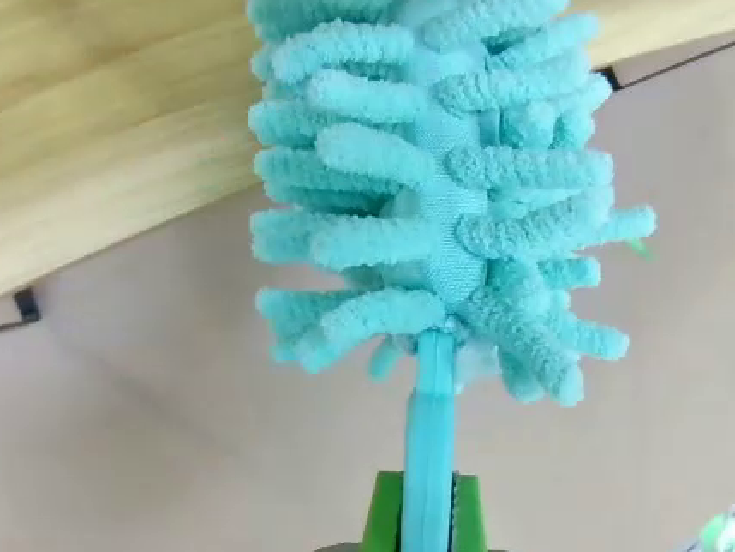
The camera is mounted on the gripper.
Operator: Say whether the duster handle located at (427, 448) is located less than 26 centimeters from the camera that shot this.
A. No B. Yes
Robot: B. Yes
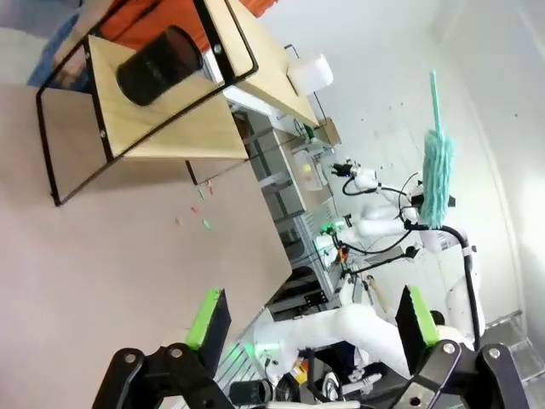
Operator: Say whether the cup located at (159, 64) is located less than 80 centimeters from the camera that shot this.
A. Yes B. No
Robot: A. Yes
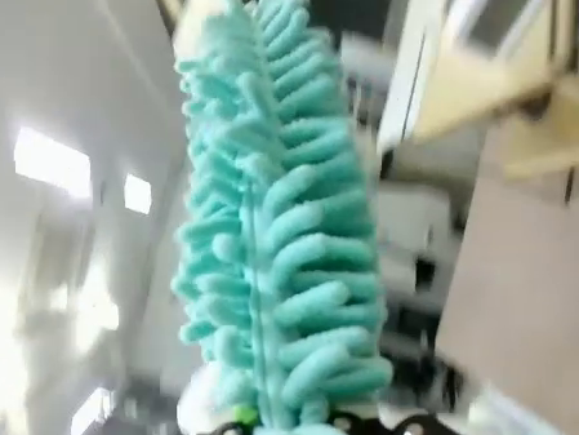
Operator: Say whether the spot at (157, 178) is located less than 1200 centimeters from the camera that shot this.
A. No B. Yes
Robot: B. Yes
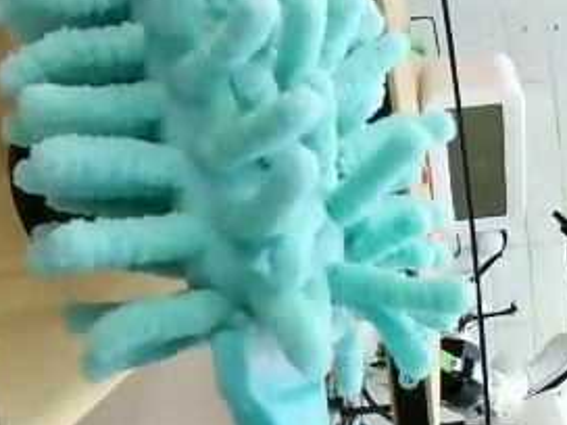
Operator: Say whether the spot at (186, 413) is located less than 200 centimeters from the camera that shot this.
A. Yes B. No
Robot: A. Yes
